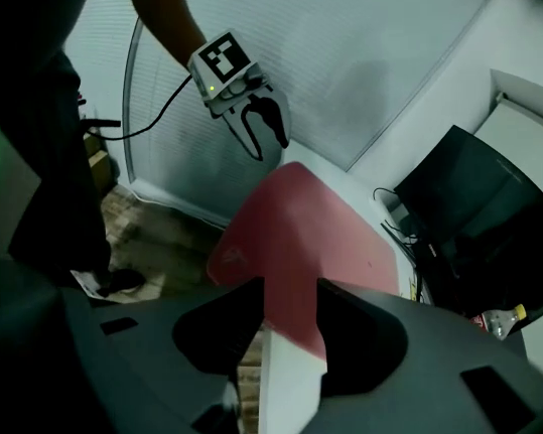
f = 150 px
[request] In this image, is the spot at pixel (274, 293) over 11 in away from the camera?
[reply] No
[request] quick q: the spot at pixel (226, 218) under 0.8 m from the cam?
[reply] No
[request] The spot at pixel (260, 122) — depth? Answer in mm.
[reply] Approx. 560 mm
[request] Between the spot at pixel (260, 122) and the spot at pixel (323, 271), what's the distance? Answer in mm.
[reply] Approx. 591 mm
